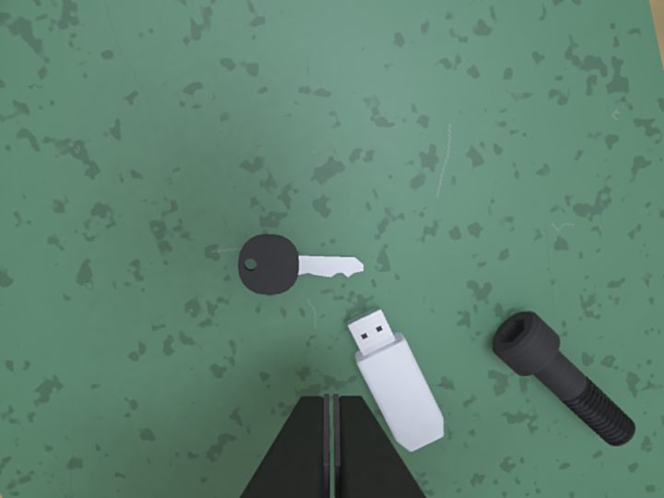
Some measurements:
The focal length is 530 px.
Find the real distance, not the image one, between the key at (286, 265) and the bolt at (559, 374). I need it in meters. 0.094 meters
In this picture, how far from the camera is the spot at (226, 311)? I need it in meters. 0.174 meters
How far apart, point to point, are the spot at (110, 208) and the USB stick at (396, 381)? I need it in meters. 0.105 meters
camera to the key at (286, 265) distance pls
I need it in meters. 0.170 meters
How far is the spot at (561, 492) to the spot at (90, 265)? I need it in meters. 0.183 meters
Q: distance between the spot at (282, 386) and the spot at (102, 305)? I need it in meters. 0.064 meters
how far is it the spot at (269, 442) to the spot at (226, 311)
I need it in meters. 0.049 meters
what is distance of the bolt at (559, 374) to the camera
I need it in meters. 0.170 meters
